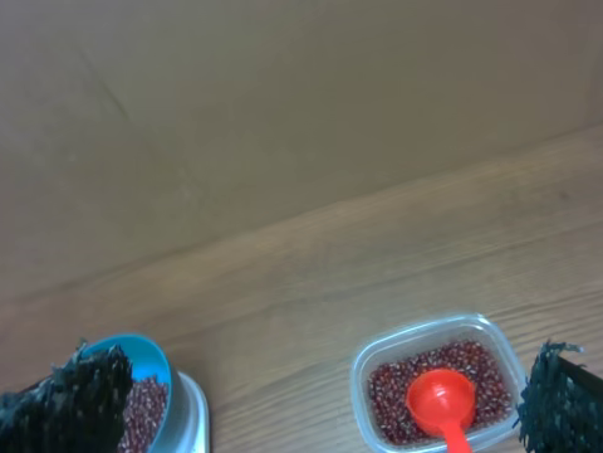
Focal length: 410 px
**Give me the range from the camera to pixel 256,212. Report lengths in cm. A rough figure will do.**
65 centimetres

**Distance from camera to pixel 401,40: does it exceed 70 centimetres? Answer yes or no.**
no

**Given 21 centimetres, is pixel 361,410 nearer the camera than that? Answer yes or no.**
no

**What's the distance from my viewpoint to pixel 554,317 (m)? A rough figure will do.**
0.44 metres

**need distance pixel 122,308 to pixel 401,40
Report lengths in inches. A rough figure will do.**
22 inches

